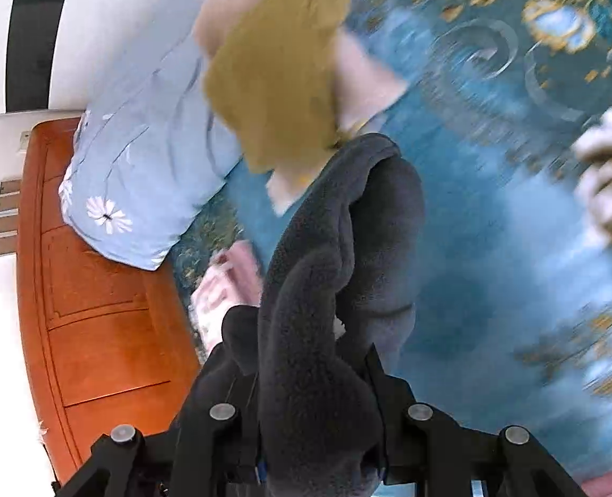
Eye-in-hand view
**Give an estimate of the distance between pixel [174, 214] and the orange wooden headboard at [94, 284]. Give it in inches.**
17 in

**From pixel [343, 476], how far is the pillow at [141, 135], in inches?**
34 in

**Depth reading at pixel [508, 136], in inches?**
11 in

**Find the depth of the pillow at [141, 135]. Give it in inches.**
29 in

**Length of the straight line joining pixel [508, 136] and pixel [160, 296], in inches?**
43 in

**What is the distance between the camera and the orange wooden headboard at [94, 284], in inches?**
37 in

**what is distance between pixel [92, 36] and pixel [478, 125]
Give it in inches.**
66 in

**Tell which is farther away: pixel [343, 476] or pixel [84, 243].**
pixel [84, 243]

